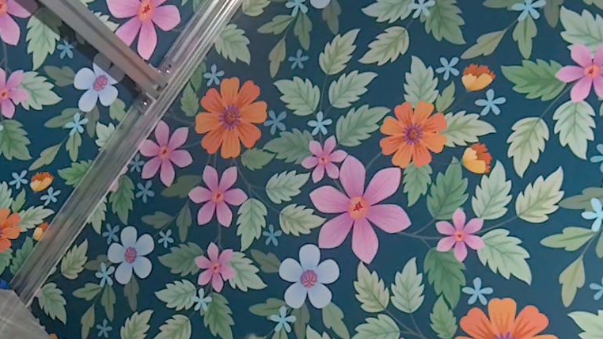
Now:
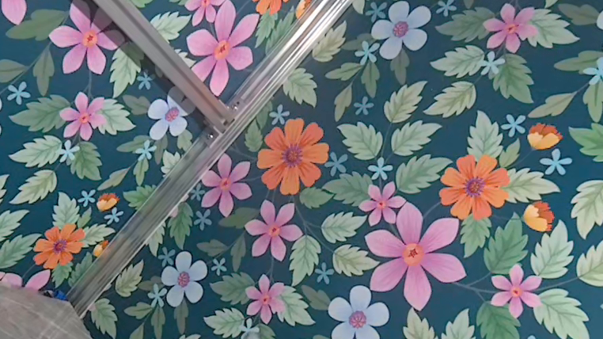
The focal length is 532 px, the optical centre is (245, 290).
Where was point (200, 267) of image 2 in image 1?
[147, 241]
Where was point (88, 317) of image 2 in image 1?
[35, 303]
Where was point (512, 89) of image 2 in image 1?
[444, 30]
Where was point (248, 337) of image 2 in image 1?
[201, 307]
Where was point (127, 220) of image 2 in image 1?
[65, 199]
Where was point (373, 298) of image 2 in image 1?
[323, 255]
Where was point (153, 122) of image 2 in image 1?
[80, 93]
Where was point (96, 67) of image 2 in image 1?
[10, 38]
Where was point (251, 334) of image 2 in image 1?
[204, 304]
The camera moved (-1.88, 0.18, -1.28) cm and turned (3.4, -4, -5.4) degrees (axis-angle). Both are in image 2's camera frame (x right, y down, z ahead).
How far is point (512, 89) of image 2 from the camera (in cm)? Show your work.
Same point in image 1: (444, 30)
Lens distortion: small, but non-square pixels can throw off triangulation
Depth by eye ≈ 73.5 cm
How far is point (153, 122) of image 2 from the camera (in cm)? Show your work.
Same point in image 1: (80, 93)
Lens distortion: small, but non-square pixels can throw off triangulation
Depth by eye ≈ 81.6 cm
